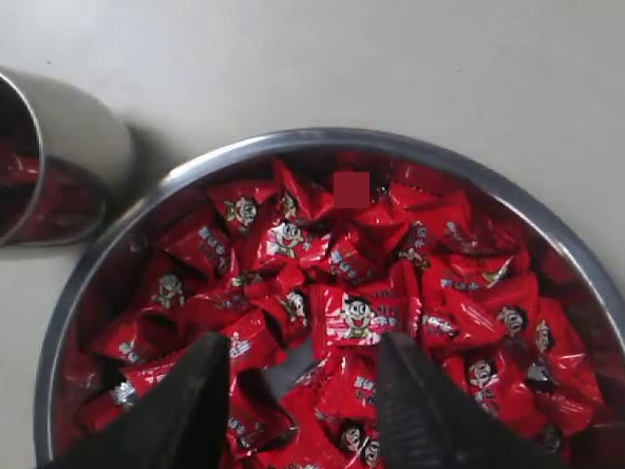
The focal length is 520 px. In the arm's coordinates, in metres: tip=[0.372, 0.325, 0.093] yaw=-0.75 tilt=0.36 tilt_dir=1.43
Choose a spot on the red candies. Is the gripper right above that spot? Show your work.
Red candies: pixel (356, 311)
Going straight down, the gripper lands at: (344, 303)
Gap right in the image ≈ 0.005 m
Gap up in the image ≈ -0.002 m
Image right, in the arm's axes = (cos(yaw), sin(yaw)) = (cos(-0.75), sin(-0.75)) = (0.732, -0.682)
Image up, in the arm's axes = (-sin(yaw), cos(yaw)) = (0.682, 0.732)
Move = gap right × image right + gap up × image up = 0.005 × (0.732, -0.682) + (-0.002) × (0.682, 0.732) = (0.002, -0.005) m
Goal = tip + move = (0.372, 0.325) + (0.002, -0.005) = (0.374, 0.320) m
Distance to move = √(0.002² + (-0.005)²) = 0.005 m
Lined up (within 0.02 m)? 0.005 < 0.02, so yes
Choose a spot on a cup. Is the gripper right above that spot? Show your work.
Cup: pixel (72, 138)
Going straight down, the gripper lands at: (344, 303)
Gap right in the image ≈ -0.090 m
Gap up in the image ≈ 0.058 m
Image right, in the arm's axes = (cos(yaw), sin(yaw)) = (cos(-0.75), sin(-0.75)) = (0.732, -0.682)
Image up, in the arm's axes = (-sin(yaw), cos(yaw)) = (0.682, 0.732)
Move = gap right × image right + gap up × image up = -0.090 × (0.732, -0.682) + 0.058 × (0.682, 0.732) = (-0.026, 0.104) m
Goal = tip + move = (0.372, 0.325) + (-0.026, 0.104) = (0.346, 0.429) m
Distance to move = √((-0.026)² + 0.104²) = 0.107 m
Lined up (within 0.02 m)? 0.107 ≥ 0.02, so no
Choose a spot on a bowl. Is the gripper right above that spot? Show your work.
Bowl: pixel (593, 286)
Going straight down, the gripper lands at: (344, 303)
Gap right in the image ≈ 0.086 m
Gap up in the image ≈ 0.010 m
Image right, in the arm's axes = (cos(yaw), sin(yaw)) = (cos(-0.75), sin(-0.75)) = (0.732, -0.682)
Image up, in the arm's axes = (-sin(yaw), cos(yaw)) = (0.682, 0.732)
Move = gap right × image right + gap up × image up = 0.086 × (0.732, -0.682) + 0.010 × (0.682, 0.732) = (0.070, -0.051) m
Goal = tip + move = (0.372, 0.325) + (0.070, -0.051) = (0.442, 0.274) m
Distance to move = √(0.070² + (-0.051)²) = 0.087 m
Lined up (within 0.02 m)? 0.087 ≥ 0.02, so no
